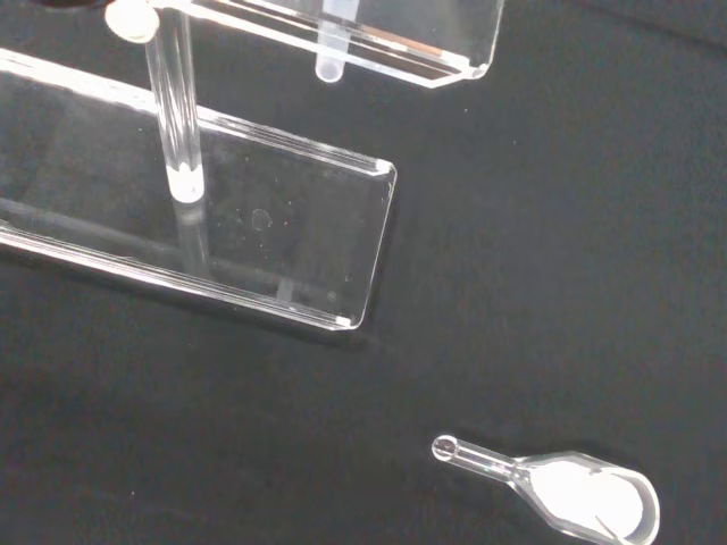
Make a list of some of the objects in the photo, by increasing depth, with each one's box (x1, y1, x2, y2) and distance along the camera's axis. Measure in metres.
1. translucent plastic tube: [316, 0, 360, 83], 0.246 m
2. white powder: [532, 461, 643, 537], 0.320 m
3. glass weighing funnel: [432, 435, 660, 545], 0.320 m
4. white powder: [167, 162, 204, 203], 0.330 m

